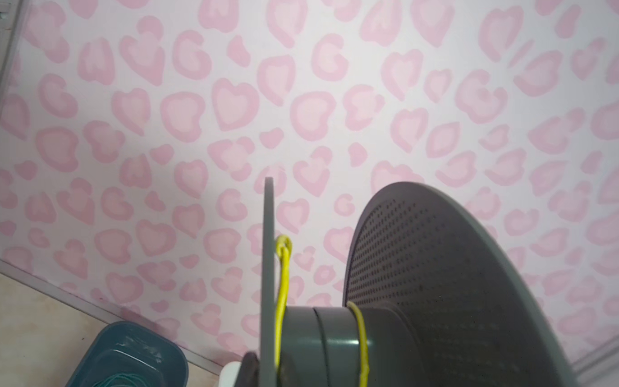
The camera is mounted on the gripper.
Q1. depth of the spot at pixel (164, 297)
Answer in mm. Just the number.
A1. 561

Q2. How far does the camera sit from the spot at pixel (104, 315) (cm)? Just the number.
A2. 53.6

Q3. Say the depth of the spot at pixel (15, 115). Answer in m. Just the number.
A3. 0.394

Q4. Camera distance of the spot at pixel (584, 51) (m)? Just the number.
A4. 0.502

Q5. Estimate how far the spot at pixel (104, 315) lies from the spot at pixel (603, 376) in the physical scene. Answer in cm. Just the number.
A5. 104.1

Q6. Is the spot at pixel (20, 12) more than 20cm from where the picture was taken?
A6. Yep

